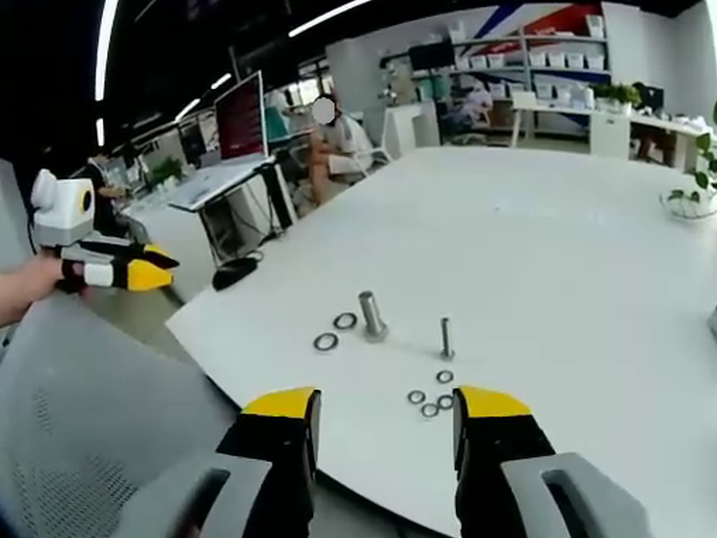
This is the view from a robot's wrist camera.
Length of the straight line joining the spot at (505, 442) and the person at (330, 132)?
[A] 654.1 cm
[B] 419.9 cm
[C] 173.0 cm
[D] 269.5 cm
D

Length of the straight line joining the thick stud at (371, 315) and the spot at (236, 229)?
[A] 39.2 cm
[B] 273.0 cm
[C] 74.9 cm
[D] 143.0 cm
B

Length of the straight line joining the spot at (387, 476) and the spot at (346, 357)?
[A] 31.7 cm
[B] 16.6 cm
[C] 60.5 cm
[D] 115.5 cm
B

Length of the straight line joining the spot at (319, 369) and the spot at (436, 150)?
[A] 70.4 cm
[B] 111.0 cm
B

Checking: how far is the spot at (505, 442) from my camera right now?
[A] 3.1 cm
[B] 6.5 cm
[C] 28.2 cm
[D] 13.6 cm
B

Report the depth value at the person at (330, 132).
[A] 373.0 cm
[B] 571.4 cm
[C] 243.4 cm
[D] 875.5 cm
C

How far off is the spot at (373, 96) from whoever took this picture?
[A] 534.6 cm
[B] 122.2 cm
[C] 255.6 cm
A

